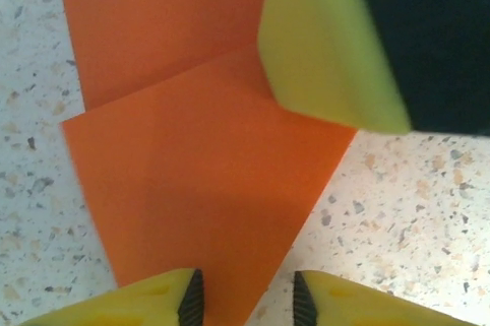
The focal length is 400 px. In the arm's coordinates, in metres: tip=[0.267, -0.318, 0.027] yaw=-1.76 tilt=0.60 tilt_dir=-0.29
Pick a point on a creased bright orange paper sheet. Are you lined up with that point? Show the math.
Creased bright orange paper sheet: at (205, 177)
Spot straight below the gripper: (244, 275)
Error right in the picture ≈ -0.010 m
Error up in the picture ≈ 0.028 m
Picture right, in the arm's axes = (cos(yaw), sin(yaw)) = (cos(-1.76), sin(-1.76)) = (-0.188, -0.982)
Picture up, in the arm's axes = (-sin(yaw), cos(yaw)) = (0.982, -0.188)
Move = error right * picture right + error up * picture up = -0.010 * (-0.188, -0.982) + 0.028 * (0.982, -0.188) = (0.029, 0.005) m
Goal = tip + move = (0.267, -0.318) + (0.029, 0.005) = (0.296, -0.313) m
Length of the move = sqrt(0.029^2 + 0.005^2) = 0.029 m
Lined up (within 0.02 m)? 0.029 >= 0.02, so no
